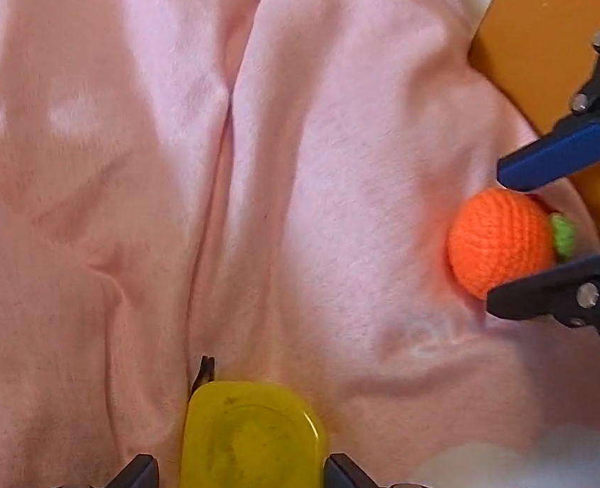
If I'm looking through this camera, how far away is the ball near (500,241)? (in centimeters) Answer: The depth at the ball near (500,241) is 17.5 cm.
